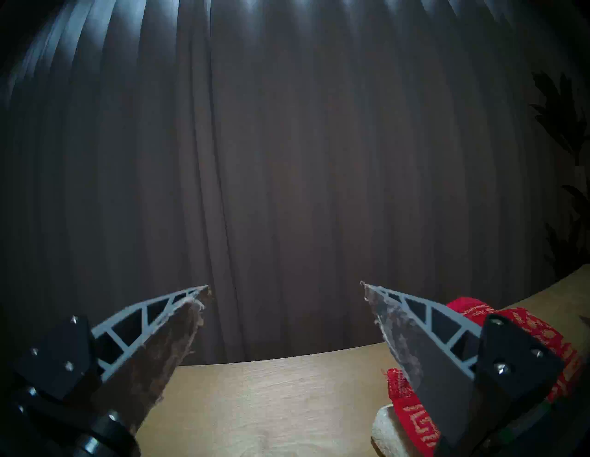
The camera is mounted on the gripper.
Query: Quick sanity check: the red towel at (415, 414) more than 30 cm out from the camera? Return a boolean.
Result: False
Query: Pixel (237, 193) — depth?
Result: 86.2 cm
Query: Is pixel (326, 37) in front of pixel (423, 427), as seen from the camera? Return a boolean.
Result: False
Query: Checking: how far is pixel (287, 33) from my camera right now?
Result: 84.4 cm
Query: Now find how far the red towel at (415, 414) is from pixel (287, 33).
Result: 120.4 cm
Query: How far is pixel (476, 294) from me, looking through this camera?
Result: 90.9 cm
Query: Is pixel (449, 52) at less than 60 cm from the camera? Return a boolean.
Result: False
